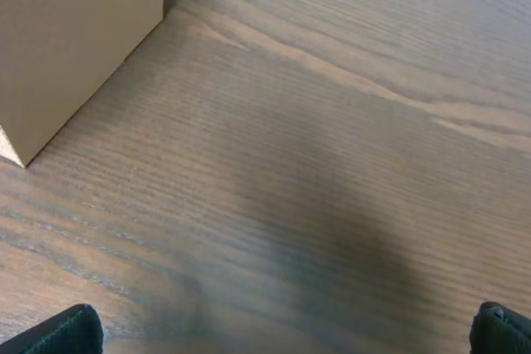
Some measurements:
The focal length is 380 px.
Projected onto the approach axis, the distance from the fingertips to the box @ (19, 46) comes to 9 centimetres.
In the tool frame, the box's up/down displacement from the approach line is 6 centimetres up.
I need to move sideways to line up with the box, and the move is 11 centimetres to the left.
